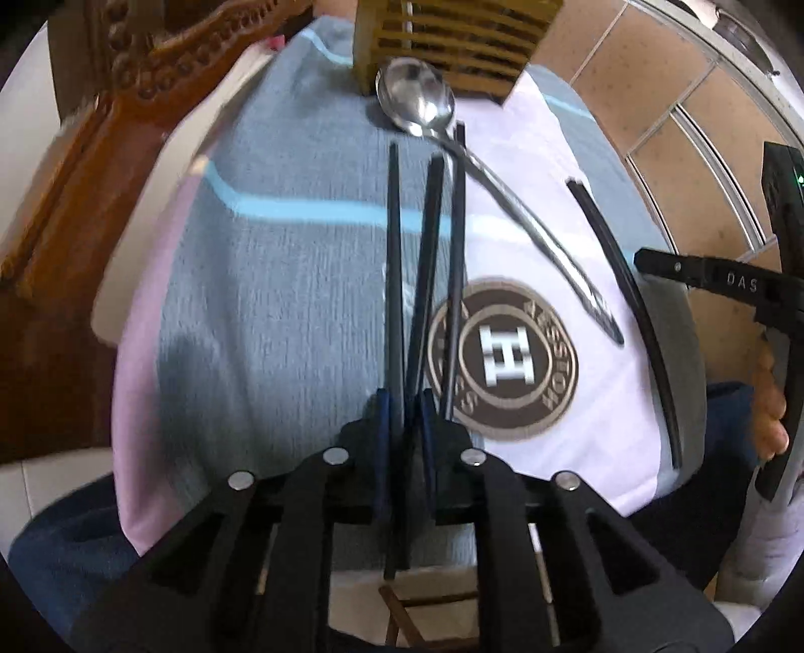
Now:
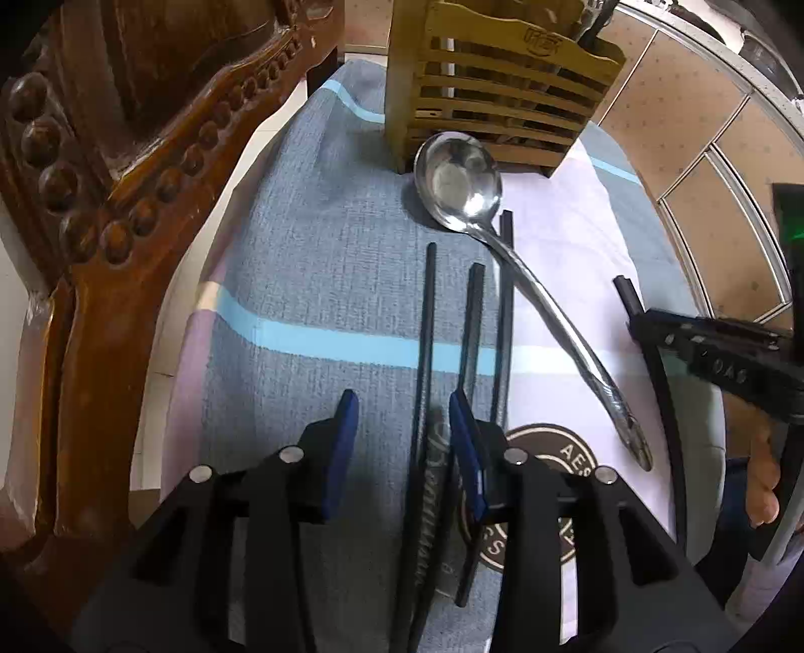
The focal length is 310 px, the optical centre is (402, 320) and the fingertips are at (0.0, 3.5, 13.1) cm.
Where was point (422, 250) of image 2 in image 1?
[386, 148]
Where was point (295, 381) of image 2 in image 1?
[267, 236]
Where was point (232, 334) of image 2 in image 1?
[215, 197]
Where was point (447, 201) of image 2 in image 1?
[405, 109]
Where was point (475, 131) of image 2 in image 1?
[431, 61]
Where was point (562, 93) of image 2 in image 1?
[509, 30]
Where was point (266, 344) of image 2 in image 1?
[243, 211]
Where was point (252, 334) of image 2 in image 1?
[232, 203]
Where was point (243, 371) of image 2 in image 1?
[221, 226]
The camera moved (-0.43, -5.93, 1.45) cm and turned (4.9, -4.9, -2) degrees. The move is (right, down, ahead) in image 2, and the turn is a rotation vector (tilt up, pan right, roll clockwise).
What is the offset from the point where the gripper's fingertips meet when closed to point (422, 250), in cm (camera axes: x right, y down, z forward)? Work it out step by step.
Same point in image 1: (386, 148)
Lens distortion: too large to triangulate
Depth ~ 17.7 cm
Right of the camera = (x - centre x) * depth / focal length = (422 - 402) * 17.7 / 310 = 1.1 cm
Down from the camera = (y - centre y) * depth / focal length = (250 - 320) * 17.7 / 310 = -4.0 cm
Offset = (right, down, depth) - fingertips = (1.1, -4.0, 17.7) - (0.0, 3.5, 13.1) = (1.1, -7.5, 4.6) cm
Between the fingers? no
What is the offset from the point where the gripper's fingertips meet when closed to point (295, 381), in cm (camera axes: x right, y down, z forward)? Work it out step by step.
Same point in image 1: (267, 236)
Lens distortion: too large to triangulate
Depth ~ 13.6 cm
Right of the camera ~ -5.0 cm
Down from the camera ~ 2.8 cm
Offset = (right, down, depth) - fingertips = (-5.0, 2.8, 13.6) - (0.0, 3.5, 13.1) = (-5.0, -0.7, 0.5) cm
Between the fingers? maybe
